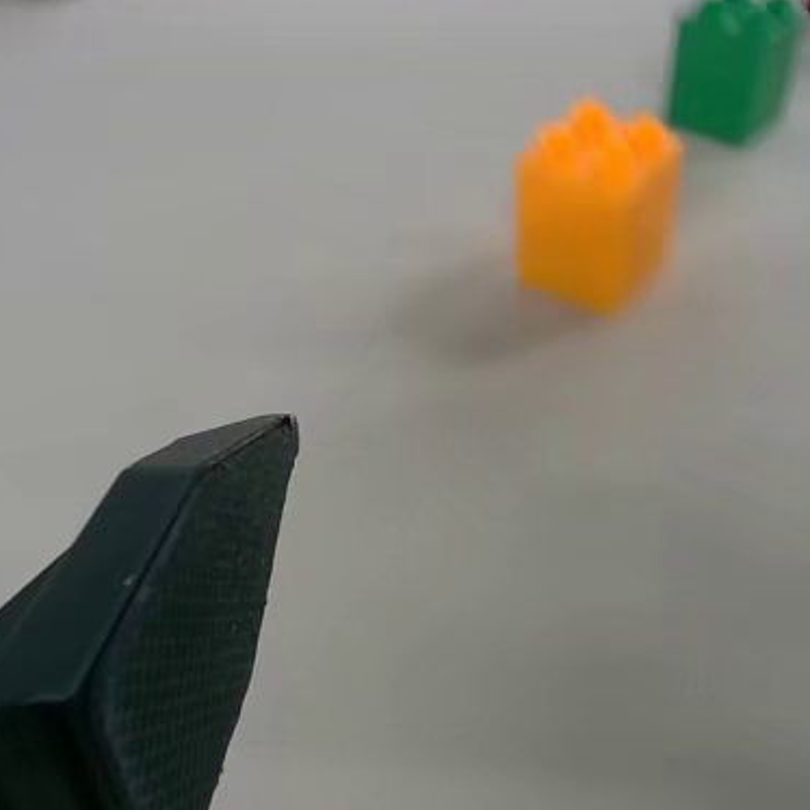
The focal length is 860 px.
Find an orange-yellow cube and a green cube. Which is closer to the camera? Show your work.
Orange-yellow cube: at (598, 176), depth ~ 20.3 cm
Green cube: at (737, 42), depth ~ 26.8 cm
Comparison: 20.3 < 26.8
Answer: orange-yellow cube
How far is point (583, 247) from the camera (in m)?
0.215
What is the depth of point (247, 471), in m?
0.085
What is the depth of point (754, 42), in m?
0.265
